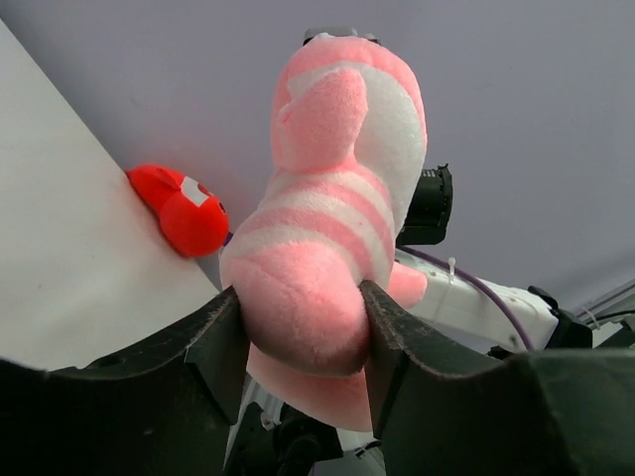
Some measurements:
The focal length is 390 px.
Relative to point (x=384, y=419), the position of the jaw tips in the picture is higher.
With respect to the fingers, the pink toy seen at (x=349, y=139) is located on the right.
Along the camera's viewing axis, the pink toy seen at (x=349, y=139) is 15 cm out.
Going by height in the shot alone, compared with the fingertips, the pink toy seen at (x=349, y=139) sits higher.
